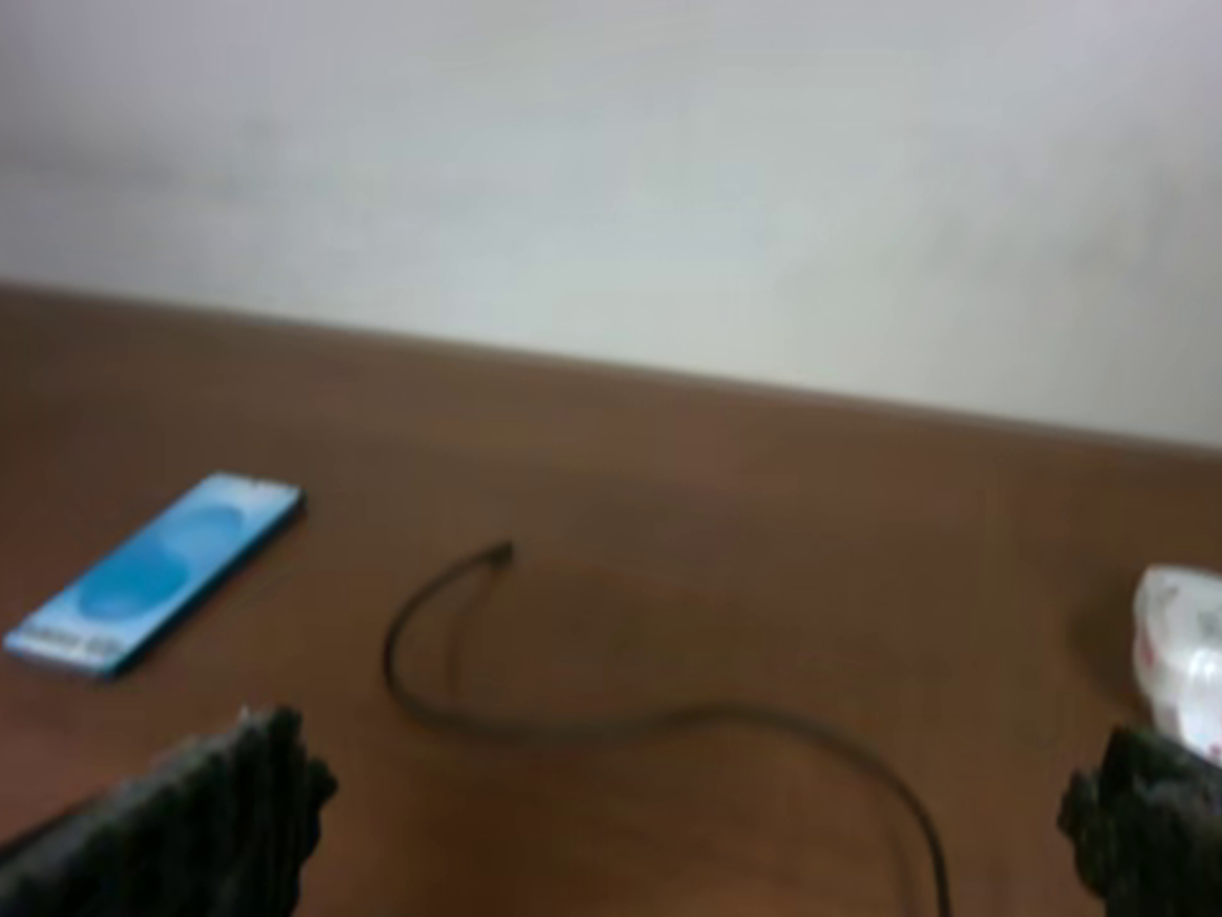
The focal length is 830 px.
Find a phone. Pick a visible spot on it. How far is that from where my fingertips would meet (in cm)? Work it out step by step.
Where the fingertips would meet: at (706, 759), depth ≈ 9.5 cm
Phone: at (95, 625), depth ≈ 43.7 cm
Forward = object depth - fingertip depth = 43.7 - 9.5 = 34.2 cm
Right of the fingertips ≈ -32.7 cm
Down from the fingertips ≈ 5.6 cm
Distance = √(forward² + right² + down²) = √(34.2² + (-32.7)² + 5.6²) = 47.6 cm
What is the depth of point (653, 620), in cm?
45.9
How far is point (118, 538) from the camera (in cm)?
50.7
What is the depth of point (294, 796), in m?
0.089
